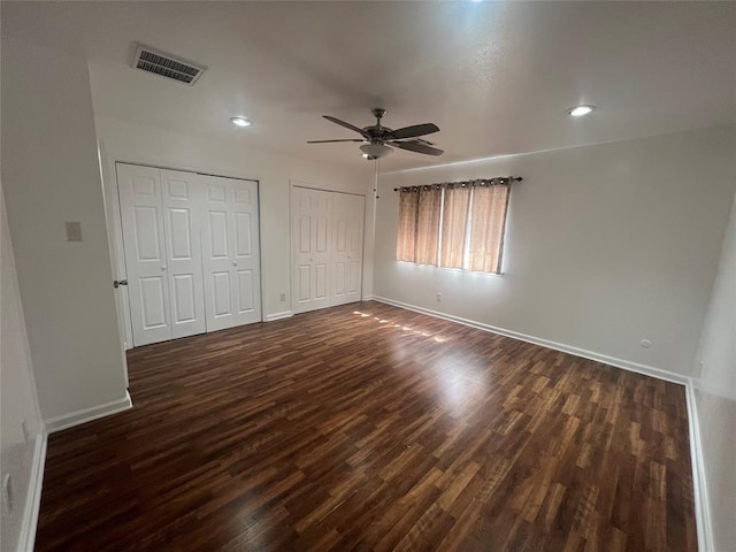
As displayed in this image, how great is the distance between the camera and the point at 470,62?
173 centimetres

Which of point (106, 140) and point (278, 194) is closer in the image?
point (106, 140)

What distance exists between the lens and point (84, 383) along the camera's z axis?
6.92 ft

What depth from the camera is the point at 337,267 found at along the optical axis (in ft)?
17.4

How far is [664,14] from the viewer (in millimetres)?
1296

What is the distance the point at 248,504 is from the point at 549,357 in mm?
3346

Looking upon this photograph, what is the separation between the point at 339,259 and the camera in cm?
531

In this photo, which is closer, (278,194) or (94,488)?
(94,488)

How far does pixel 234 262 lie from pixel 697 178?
199 inches

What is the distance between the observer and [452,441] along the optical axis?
2.05m

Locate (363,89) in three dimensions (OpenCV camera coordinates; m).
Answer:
(-0.03, -1.33, 2.11)

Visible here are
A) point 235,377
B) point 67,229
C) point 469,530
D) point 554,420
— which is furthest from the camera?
point 235,377

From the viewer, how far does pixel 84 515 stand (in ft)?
4.74

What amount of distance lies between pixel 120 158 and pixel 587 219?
5056 mm

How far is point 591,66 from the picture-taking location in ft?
5.62

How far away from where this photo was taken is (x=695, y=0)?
3.99 ft

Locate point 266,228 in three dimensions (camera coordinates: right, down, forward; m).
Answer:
(-1.46, -0.68, 4.24)

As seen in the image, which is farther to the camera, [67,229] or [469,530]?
[67,229]

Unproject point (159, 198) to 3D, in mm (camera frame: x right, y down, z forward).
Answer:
(-2363, -879, 3354)

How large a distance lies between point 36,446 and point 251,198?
10.3ft

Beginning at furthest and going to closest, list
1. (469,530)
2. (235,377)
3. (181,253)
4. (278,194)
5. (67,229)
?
(278,194)
(181,253)
(235,377)
(67,229)
(469,530)

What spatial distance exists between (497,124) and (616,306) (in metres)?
2.36

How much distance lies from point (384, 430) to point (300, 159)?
12.6 feet
